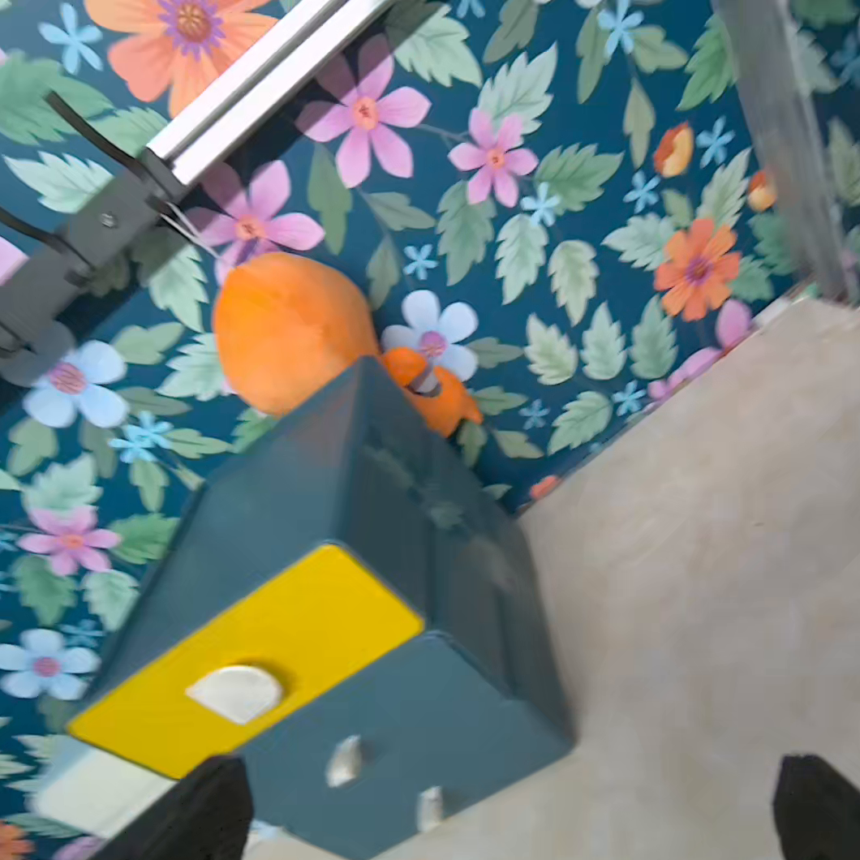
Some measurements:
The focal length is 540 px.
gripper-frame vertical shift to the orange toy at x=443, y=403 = Down by 8.6 cm.
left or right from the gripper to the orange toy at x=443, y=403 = Left.
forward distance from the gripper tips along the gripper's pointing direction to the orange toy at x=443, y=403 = 42.8 cm.
